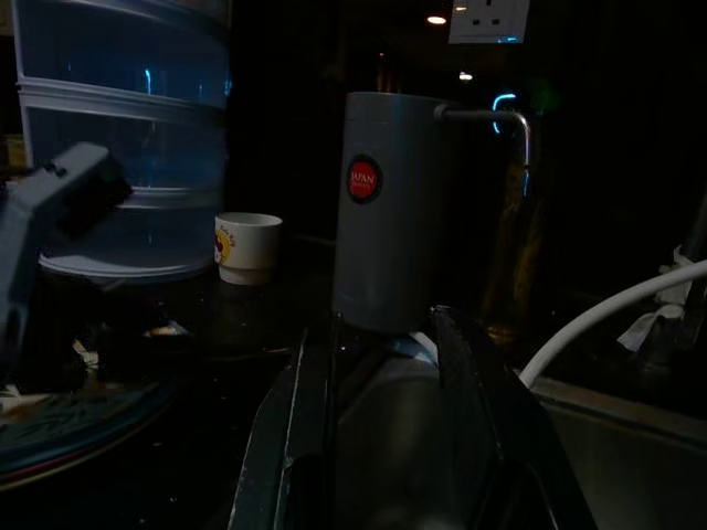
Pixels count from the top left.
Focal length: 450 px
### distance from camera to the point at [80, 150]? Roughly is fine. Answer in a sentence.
The point at [80, 150] sits 241 millimeters from the camera.

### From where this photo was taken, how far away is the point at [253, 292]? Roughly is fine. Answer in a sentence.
The picture puts the point at [253, 292] at a depth of 527 millimeters.

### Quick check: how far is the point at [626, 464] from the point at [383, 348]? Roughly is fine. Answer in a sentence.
Measured point to point, the point at [626, 464] and the point at [383, 348] are 230 millimeters apart.

